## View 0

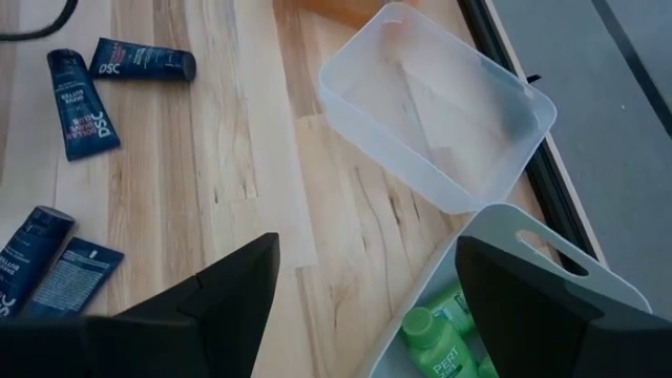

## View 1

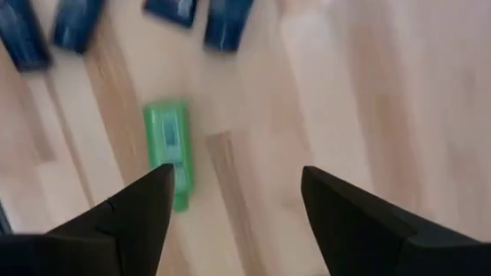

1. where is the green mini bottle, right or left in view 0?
right
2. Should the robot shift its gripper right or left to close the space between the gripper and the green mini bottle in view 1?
left
